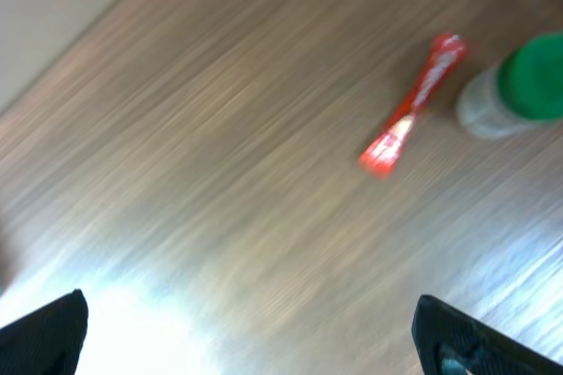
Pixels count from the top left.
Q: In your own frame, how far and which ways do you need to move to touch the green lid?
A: 21.1 centimetres to the right / 4.1 centimetres up / 18.5 centimetres forward
